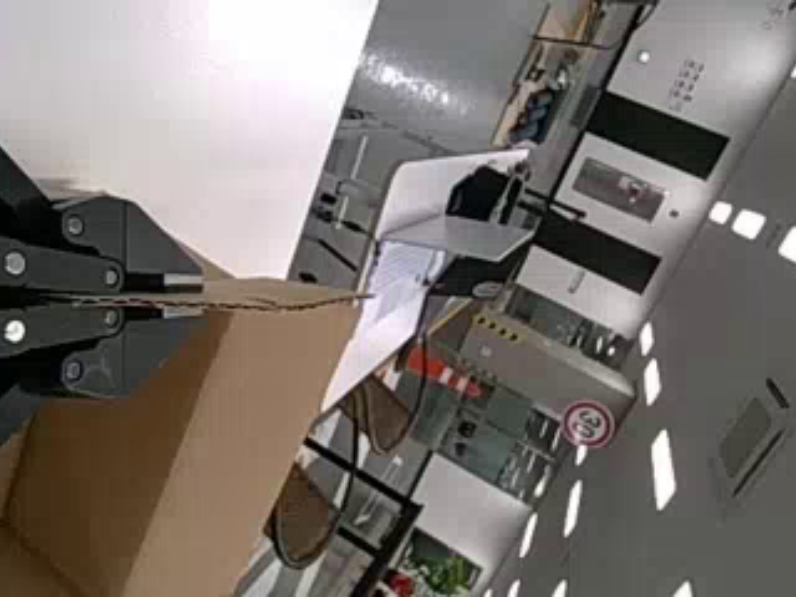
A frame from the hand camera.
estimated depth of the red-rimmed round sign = 17 ft
